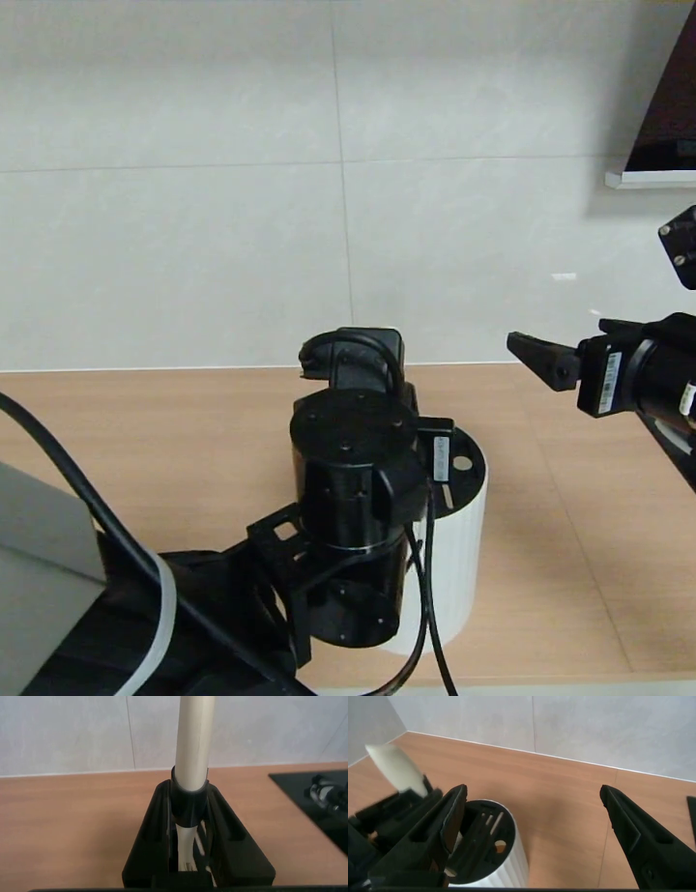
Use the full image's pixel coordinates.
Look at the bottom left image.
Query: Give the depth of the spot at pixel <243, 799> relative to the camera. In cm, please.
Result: I'd estimate 59.2 cm.
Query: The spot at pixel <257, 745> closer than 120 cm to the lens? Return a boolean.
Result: true
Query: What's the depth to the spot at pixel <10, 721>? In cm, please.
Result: The camera is 52.5 cm from the spot at pixel <10, 721>.
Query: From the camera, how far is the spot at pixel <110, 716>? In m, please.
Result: Around 0.563 m.
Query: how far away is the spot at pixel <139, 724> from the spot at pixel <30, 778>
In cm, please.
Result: Around 41.0 cm.
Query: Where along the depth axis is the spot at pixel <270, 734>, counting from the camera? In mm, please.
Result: Estimated at 707 mm.
